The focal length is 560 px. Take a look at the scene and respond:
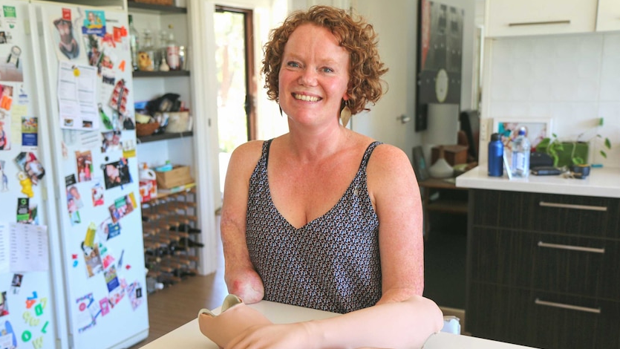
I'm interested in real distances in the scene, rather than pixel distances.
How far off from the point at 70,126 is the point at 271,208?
147 centimetres

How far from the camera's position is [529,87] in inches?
111

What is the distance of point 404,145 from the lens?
4613mm

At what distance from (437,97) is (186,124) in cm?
259

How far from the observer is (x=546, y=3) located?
8.19 ft

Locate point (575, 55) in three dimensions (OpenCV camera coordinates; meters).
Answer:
(1.29, -0.58, 2.71)

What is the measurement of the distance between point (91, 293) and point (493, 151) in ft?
6.38

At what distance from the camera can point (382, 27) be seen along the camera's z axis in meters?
4.11

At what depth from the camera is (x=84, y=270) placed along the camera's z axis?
2514mm

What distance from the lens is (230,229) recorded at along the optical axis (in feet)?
4.41

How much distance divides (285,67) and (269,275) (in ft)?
1.55

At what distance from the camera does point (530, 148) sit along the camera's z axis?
2.81 meters

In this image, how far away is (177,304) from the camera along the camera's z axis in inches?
132

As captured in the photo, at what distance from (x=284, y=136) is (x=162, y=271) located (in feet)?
8.34

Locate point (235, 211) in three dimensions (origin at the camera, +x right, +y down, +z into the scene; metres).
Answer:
(-0.18, 0.09, 1.35)

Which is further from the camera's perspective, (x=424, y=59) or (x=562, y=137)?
(x=424, y=59)

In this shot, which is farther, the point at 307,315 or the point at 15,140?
the point at 15,140

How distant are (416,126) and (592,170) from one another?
89.6 inches

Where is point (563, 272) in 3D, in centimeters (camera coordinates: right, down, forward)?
(109, 42, 239)

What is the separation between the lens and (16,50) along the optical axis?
2.18m

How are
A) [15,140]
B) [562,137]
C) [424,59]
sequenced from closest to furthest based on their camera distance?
[15,140]
[562,137]
[424,59]

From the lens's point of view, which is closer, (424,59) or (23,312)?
(23,312)

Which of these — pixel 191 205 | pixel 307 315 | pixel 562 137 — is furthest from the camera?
pixel 191 205
